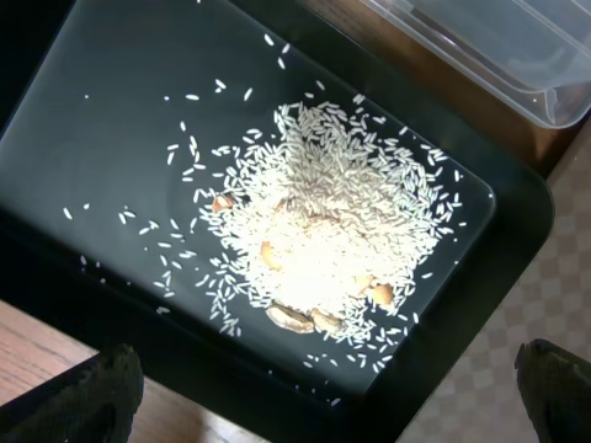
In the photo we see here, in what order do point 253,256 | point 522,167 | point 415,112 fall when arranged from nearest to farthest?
point 522,167 < point 415,112 < point 253,256

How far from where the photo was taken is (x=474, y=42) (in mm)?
201

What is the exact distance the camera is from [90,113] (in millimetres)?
216

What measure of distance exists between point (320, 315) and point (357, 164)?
8.9 centimetres

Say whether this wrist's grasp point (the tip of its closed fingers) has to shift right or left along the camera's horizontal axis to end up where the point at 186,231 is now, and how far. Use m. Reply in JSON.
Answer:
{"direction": "left", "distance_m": 0.066}

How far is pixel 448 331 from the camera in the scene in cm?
21.4

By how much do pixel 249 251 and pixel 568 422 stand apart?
17.2 cm

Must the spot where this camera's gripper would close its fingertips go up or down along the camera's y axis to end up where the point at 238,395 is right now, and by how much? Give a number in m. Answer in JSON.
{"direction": "down", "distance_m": 0.060}

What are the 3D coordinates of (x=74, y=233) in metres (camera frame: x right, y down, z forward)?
(-0.120, 0.006, 0.227)

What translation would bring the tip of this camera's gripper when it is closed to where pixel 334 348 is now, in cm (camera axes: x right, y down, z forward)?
(1.7, 4.2, 14.3)

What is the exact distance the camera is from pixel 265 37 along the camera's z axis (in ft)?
0.68

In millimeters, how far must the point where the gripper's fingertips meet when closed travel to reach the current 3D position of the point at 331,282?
133

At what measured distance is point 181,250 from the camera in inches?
8.97

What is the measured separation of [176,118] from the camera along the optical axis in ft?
0.71

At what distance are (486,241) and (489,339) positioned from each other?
6.4 centimetres

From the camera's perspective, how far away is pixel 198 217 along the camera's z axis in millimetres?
224

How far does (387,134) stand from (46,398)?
0.617 feet

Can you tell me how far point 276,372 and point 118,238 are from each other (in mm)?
119

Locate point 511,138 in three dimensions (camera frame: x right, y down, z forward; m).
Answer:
(0.122, -0.047, 0.217)

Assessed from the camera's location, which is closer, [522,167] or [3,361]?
[522,167]

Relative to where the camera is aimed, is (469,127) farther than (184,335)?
No

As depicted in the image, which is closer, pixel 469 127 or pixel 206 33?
pixel 469 127

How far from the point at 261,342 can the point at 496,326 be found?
0.14 metres

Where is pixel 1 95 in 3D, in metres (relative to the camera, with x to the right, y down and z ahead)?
(-0.144, -0.062, 0.207)

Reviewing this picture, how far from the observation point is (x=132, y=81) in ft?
0.70

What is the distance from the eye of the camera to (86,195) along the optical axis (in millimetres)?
224

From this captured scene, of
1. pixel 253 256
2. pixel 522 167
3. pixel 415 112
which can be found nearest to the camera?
pixel 522 167
